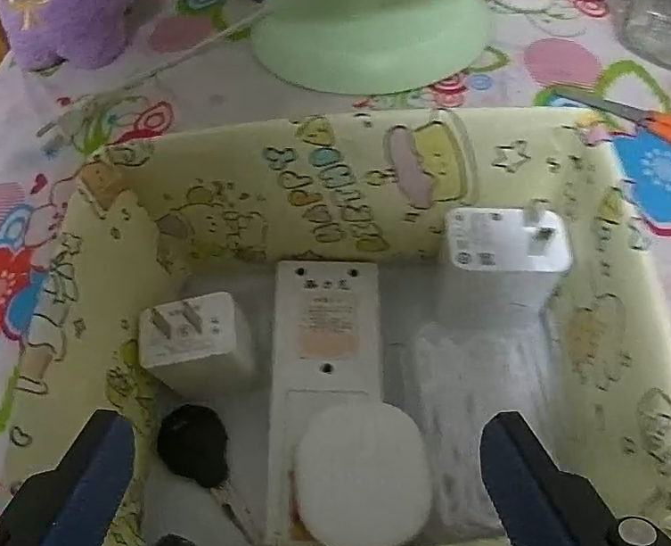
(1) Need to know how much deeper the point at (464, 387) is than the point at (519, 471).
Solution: Approximately 12.4 cm.
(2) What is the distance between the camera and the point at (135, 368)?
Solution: Approximately 20.7 cm.
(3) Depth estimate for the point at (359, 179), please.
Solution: Approximately 20.7 cm.
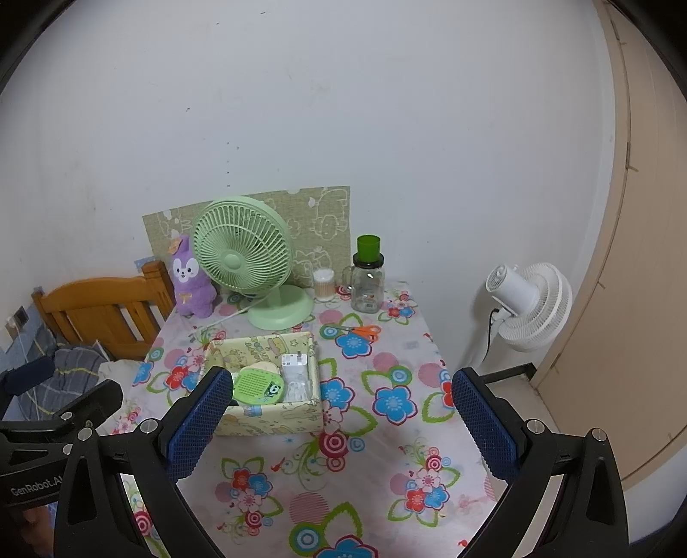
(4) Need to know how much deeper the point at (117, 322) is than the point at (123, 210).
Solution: Approximately 18.4 cm.
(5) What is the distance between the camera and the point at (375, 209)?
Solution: Approximately 65.7 cm.
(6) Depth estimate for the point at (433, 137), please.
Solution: Approximately 54.9 cm.
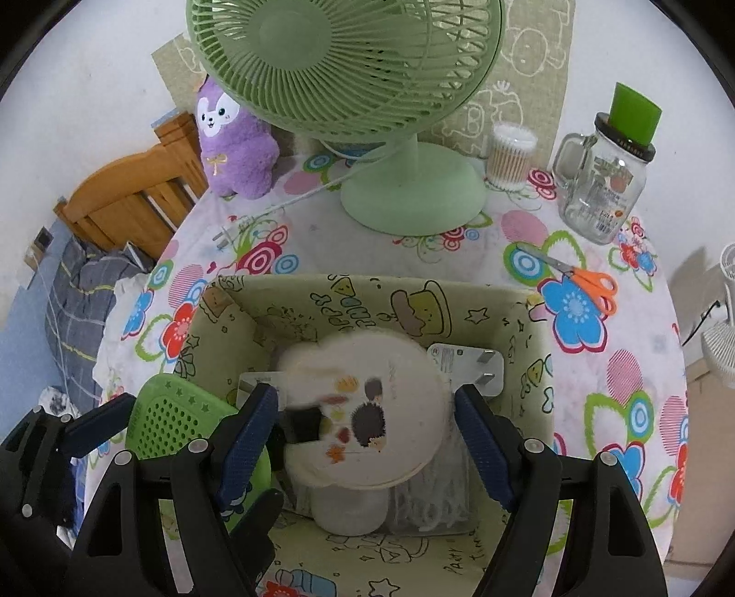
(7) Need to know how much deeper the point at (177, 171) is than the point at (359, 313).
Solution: Approximately 24.2 cm.
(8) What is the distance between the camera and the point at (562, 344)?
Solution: Approximately 20.1 cm.
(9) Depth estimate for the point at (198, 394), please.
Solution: Approximately 10.9 cm.
